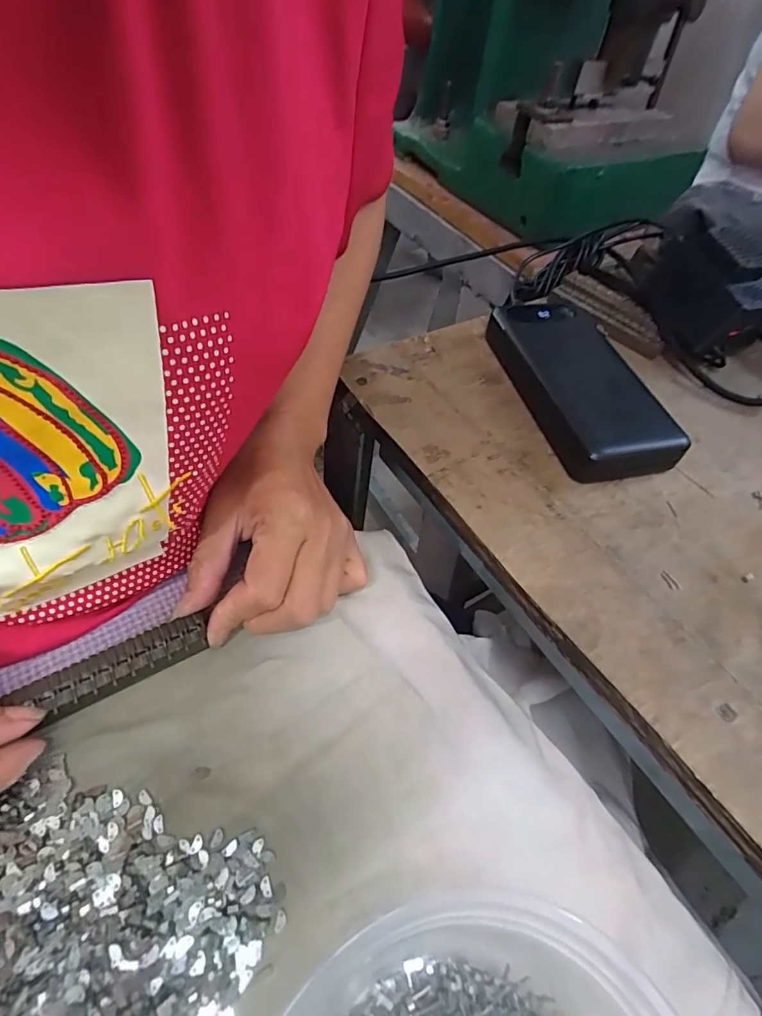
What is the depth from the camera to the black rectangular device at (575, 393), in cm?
34.7
